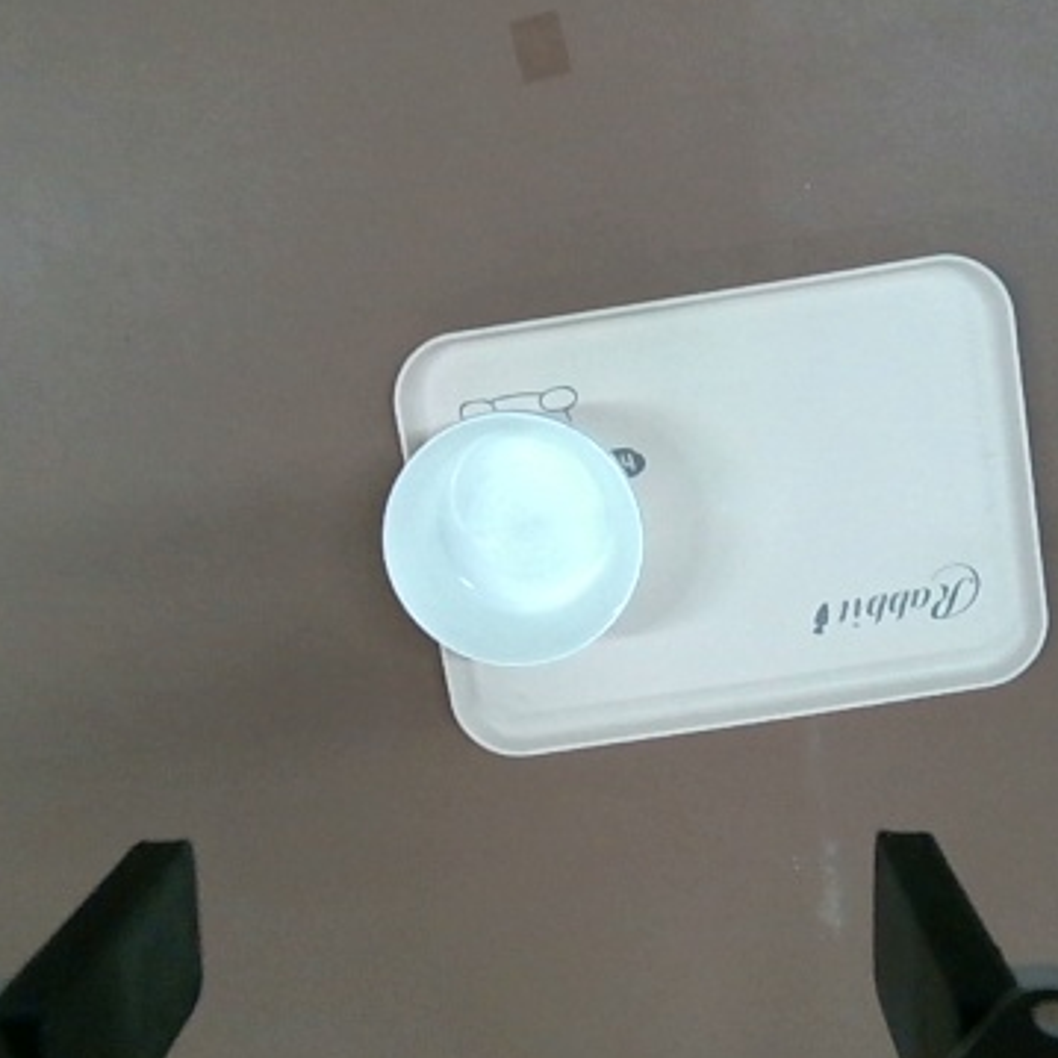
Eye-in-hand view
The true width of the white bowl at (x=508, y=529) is 4.6 inches.
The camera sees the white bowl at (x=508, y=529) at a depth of 22.2 inches.
